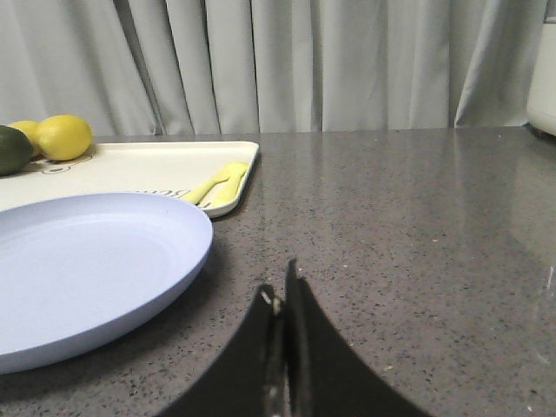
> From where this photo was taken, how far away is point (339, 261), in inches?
Roughly 13.2 in from the viewpoint.
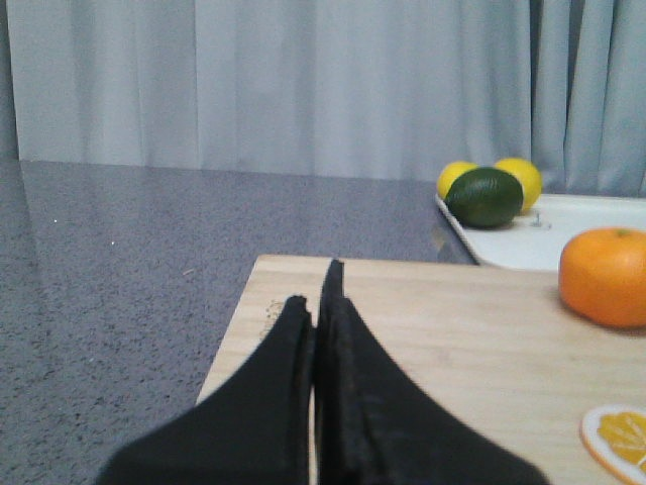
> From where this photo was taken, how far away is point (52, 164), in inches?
Roughly 30.7 in from the viewpoint.
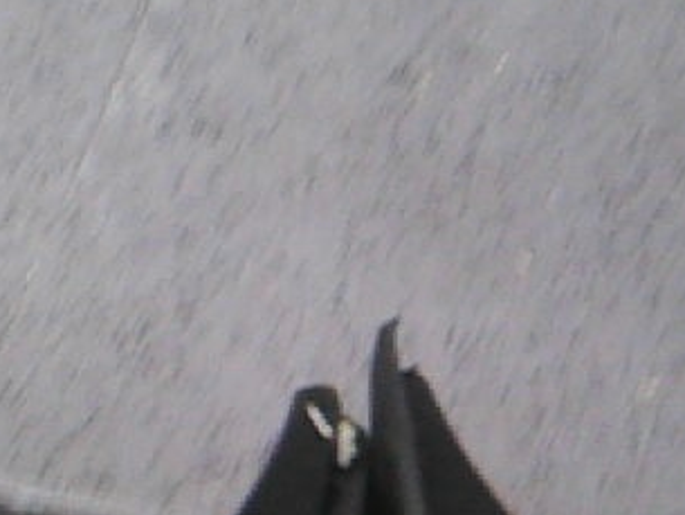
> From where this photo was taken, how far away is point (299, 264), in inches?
Roughly 11.9 in from the viewpoint.
